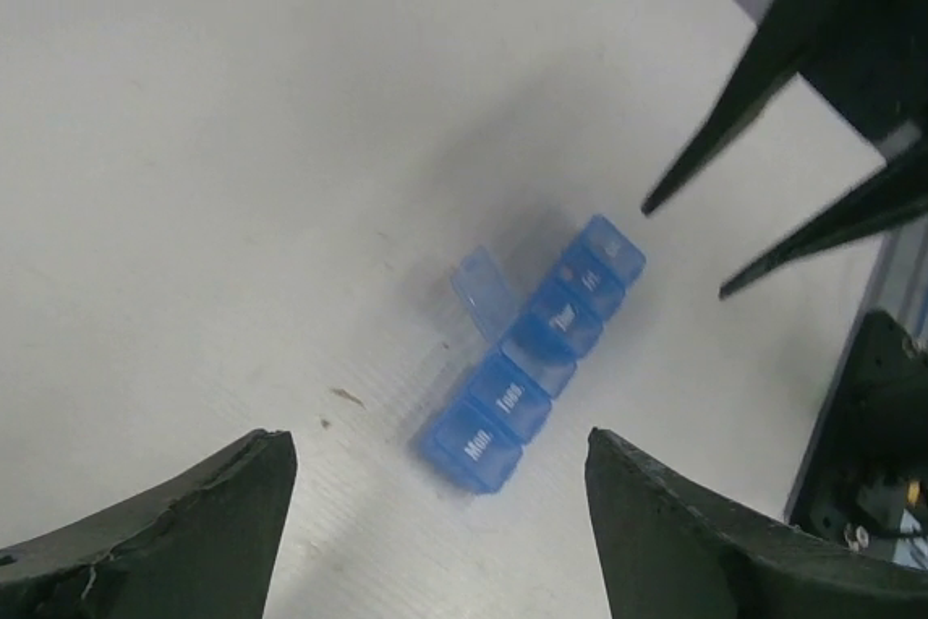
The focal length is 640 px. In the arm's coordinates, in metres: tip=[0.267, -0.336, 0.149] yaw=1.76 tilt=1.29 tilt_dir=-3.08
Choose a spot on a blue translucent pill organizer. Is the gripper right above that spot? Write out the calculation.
Blue translucent pill organizer: pixel (475, 441)
Where the gripper would land: (312, 518)
Error right in the picture ≈ 0.063 m
Error up in the picture ≈ 0.034 m
Picture right, in the arm's axes = (cos(yaw), sin(yaw)) = (cos(1.76), sin(1.76)) = (-0.188, 0.982)
Picture up, in the arm's axes = (-sin(yaw), cos(yaw)) = (-0.982, -0.188)
Move = error right × picture right + error up × picture up = 0.063 × (-0.188, 0.982) + 0.034 × (-0.982, -0.188) = (-0.045, 0.055) m
New position = tip + move = (0.267, -0.336) + (-0.045, 0.055) = (0.222, -0.281) m
Length of the move = √((-0.045)² + 0.055²) = 0.071 m
Lined up (within 0.02 m)? 0.071 ≥ 0.02, so no
